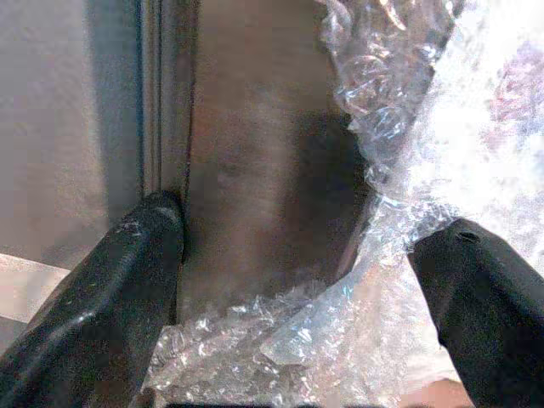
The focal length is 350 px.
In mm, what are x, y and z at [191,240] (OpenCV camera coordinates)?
(-23, 11, 100)

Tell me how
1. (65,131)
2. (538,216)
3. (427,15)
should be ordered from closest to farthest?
(427,15)
(65,131)
(538,216)

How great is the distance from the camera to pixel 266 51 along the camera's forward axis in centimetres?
7.3

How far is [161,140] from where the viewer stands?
87 mm

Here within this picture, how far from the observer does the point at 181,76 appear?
77mm

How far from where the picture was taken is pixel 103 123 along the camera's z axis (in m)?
0.089

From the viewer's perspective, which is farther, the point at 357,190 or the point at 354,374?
the point at 354,374

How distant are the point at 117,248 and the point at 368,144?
0.059 metres

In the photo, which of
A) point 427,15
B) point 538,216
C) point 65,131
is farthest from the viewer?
point 538,216

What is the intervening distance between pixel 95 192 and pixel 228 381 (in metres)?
0.080

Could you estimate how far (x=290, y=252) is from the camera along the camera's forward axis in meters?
0.103

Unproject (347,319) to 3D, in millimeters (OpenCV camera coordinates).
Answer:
(25, 37, 112)

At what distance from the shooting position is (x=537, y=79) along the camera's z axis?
85 mm

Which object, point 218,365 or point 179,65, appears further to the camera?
point 218,365

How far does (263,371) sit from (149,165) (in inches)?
3.24

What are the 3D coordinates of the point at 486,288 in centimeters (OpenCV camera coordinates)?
(4.3, 1.7, 6.7)

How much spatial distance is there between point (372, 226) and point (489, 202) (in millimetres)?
44

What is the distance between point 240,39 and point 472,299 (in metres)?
0.072

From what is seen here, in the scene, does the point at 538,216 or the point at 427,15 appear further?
the point at 538,216

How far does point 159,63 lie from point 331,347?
10.2cm

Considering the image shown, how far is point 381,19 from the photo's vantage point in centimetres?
6.7

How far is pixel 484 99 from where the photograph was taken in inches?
3.18

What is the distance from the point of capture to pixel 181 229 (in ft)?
0.298
